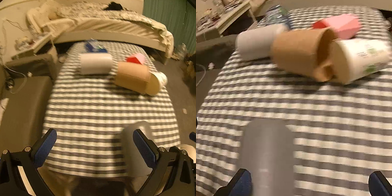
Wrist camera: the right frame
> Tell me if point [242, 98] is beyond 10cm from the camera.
yes
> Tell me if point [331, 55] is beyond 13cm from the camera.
yes
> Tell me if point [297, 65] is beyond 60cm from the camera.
no
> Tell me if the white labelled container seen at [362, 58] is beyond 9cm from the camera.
yes
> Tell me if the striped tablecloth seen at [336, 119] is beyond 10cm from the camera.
yes
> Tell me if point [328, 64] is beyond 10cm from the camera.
yes
